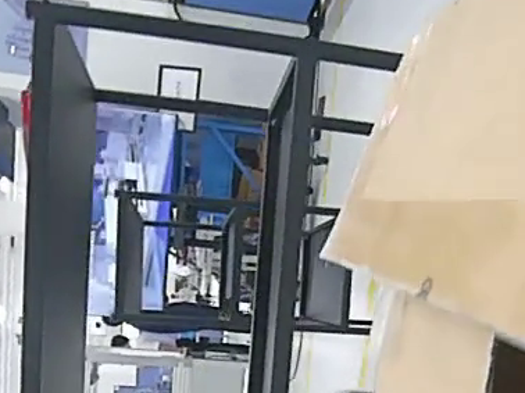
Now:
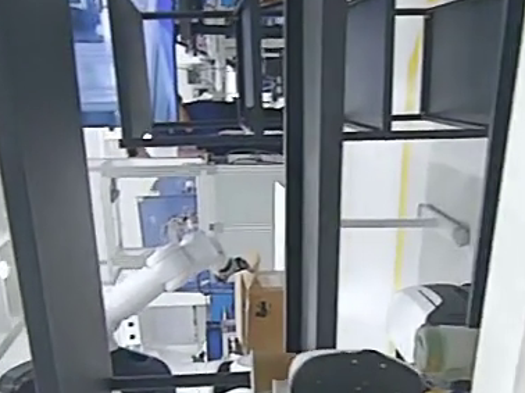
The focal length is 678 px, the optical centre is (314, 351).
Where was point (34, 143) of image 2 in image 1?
[48, 295]
